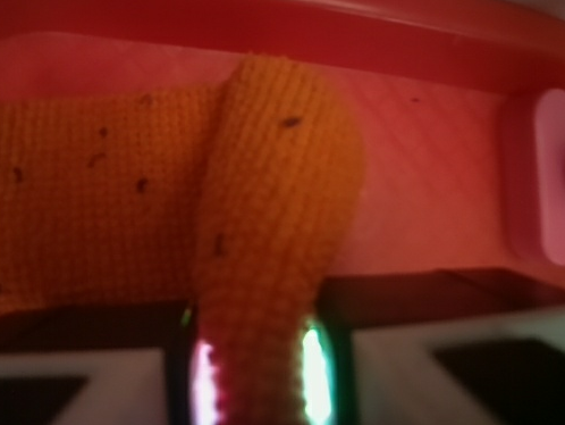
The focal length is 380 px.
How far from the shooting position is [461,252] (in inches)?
4.30

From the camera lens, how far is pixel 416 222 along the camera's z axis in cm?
10.6

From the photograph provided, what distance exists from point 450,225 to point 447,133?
2.6 cm

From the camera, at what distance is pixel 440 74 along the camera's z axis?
0.102 meters

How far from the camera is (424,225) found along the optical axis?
10.6cm

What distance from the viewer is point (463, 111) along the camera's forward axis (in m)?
0.108

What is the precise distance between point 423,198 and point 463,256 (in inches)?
0.83

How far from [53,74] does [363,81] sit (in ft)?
0.254

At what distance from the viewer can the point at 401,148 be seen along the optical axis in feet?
0.339

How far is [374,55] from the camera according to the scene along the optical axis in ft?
0.311

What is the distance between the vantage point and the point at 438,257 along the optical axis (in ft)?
0.354

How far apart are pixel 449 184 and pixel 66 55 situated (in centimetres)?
10.6

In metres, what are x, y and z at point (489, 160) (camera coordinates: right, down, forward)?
(0.060, -0.015, 0.110)

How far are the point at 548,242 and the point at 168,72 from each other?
0.109 metres

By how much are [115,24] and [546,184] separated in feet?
0.385

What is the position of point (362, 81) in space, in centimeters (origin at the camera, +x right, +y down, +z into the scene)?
(2.2, -3.5, 10.0)

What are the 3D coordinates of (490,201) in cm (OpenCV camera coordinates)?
(6.1, -0.3, 11.0)

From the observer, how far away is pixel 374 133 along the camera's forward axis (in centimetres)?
10.1
